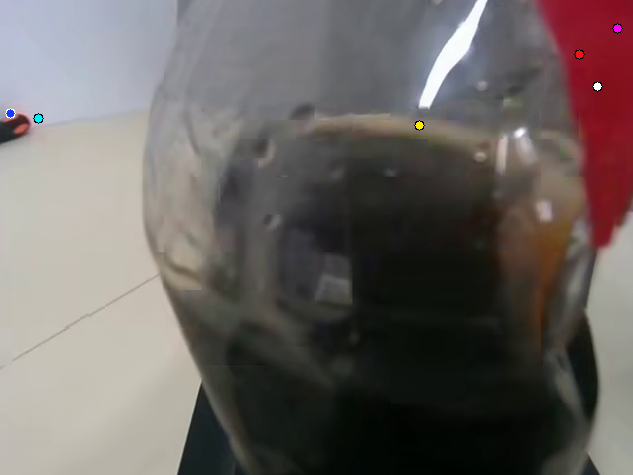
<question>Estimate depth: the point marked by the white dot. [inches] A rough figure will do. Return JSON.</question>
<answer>{"estimate_in": 6}</answer>
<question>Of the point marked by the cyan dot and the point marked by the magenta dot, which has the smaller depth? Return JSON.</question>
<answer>{"estimate": "point marked by the magenta dot"}</answer>
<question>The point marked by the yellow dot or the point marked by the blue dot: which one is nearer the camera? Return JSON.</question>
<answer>{"estimate": "point marked by the yellow dot"}</answer>
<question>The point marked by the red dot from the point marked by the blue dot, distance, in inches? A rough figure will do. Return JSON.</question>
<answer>{"estimate_in": 27}</answer>
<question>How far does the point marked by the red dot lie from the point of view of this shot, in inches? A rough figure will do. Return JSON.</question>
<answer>{"estimate_in": 6}</answer>
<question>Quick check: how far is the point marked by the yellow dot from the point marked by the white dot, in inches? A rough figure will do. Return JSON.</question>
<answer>{"estimate_in": 3}</answer>
